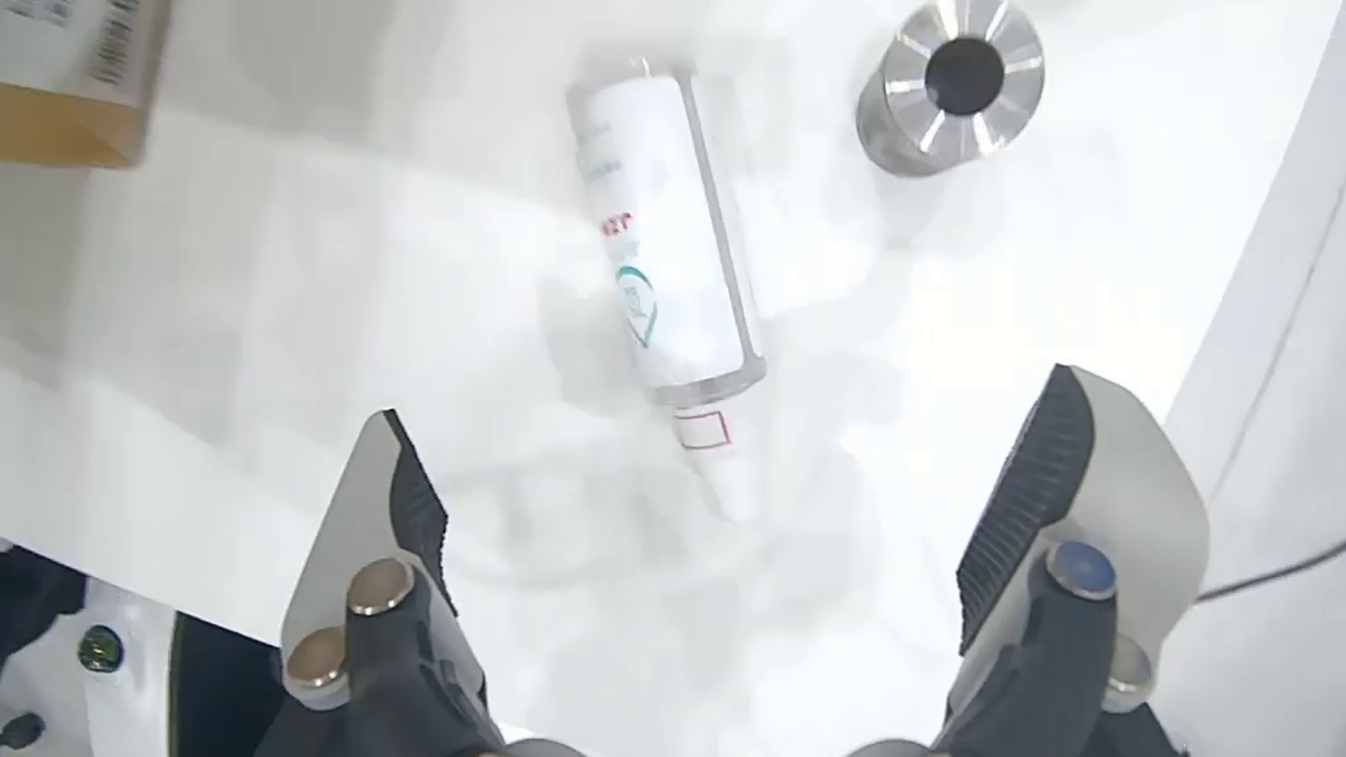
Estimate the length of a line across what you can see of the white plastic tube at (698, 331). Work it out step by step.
True span ≈ 15.5 cm
Edge pixels: (625, 80), (753, 518)
Span in the image = √((753 − 625)² + (518 − 80)²) = 456 px
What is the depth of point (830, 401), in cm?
22.8
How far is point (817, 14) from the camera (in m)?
0.201
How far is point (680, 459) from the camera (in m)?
0.235
